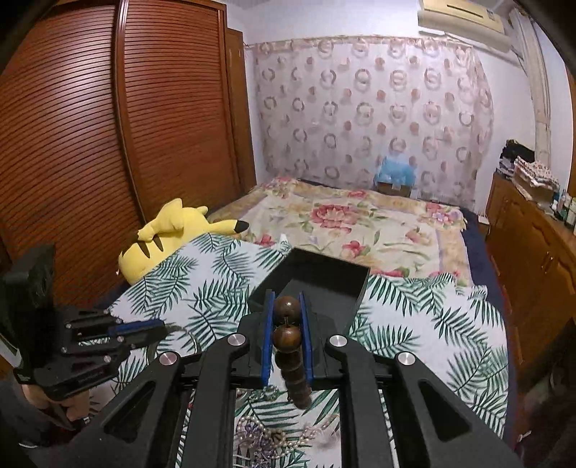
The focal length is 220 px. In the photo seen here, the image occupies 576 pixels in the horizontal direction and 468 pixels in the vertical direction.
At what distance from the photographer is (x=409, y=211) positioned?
1.150m

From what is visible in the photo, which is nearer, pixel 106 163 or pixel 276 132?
pixel 106 163

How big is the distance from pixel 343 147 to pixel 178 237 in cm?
173.5

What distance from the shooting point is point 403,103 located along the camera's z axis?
1.440 m

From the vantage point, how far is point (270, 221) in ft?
3.766

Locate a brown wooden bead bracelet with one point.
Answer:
[288,335]

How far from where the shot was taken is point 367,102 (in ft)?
5.186

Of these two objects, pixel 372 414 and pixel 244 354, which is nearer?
pixel 372 414

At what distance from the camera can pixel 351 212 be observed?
46.91 inches

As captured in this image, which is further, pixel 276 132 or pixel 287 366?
pixel 276 132

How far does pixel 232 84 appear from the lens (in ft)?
3.736

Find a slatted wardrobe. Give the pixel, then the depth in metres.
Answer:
(108, 144), 0.646 metres

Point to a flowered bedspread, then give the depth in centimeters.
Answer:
(360, 223), 108.7 centimeters

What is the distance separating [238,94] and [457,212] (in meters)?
2.174

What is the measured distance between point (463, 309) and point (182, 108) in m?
1.325

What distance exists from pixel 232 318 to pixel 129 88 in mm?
1034

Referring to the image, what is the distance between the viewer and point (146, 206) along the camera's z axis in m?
0.887

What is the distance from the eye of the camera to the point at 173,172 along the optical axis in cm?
98.6

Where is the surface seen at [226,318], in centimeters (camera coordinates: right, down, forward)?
(-9.3, 11.7, 32.0)

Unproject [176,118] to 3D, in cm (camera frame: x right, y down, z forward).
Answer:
(-56.0, -63.2, 89.9)
